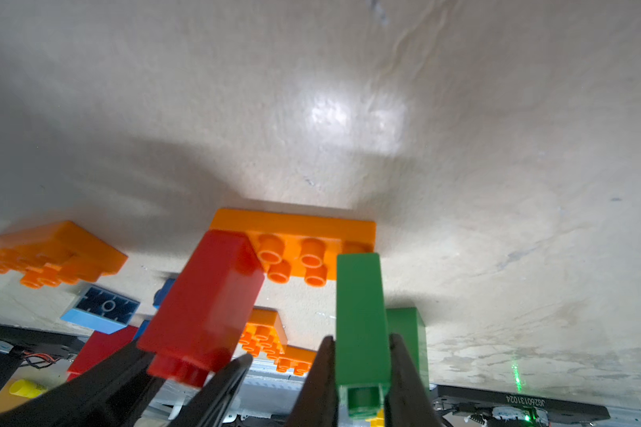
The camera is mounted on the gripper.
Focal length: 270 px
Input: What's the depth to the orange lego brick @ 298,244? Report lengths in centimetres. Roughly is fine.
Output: Somewhere near 10 centimetres.
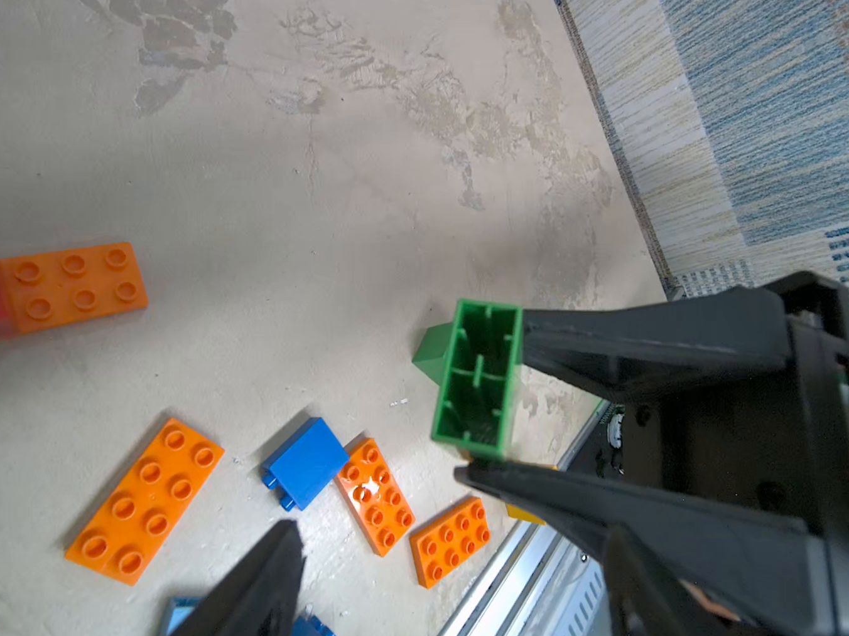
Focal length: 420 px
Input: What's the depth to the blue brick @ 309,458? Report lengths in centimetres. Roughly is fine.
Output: Somewhere near 24 centimetres.
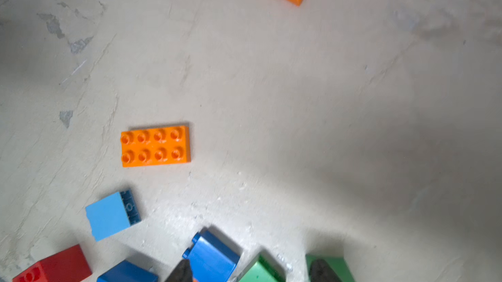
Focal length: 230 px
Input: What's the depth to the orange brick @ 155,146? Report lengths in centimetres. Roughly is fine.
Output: Somewhere near 21 centimetres.
